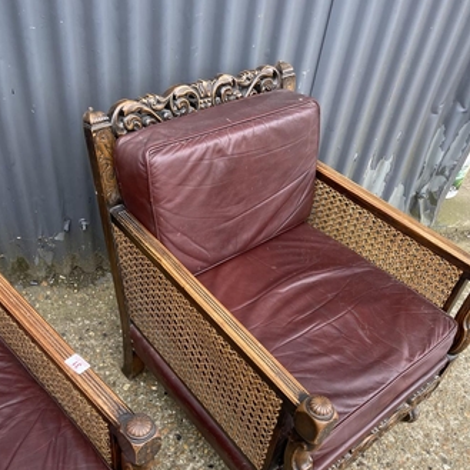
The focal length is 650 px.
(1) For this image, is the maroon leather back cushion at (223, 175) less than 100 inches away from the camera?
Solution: Yes.
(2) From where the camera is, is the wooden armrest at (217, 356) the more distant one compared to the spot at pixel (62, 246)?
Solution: No.
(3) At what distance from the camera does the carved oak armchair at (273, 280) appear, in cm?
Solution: 157.8
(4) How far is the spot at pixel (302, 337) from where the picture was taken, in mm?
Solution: 1445
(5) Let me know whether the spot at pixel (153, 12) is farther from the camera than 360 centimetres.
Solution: No.
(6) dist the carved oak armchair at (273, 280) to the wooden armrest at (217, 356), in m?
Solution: 0.321
